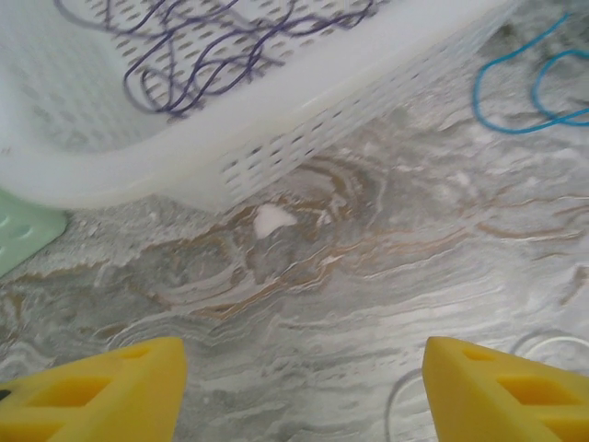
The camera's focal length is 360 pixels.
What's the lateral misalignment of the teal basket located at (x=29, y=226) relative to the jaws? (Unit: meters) 0.129 m left
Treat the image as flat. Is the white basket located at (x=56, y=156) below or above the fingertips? above
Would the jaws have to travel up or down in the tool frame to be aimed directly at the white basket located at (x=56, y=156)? up
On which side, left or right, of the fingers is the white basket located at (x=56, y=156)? left
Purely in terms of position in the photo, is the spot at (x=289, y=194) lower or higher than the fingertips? higher
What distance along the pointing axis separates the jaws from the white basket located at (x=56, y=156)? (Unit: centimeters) about 1.2 cm
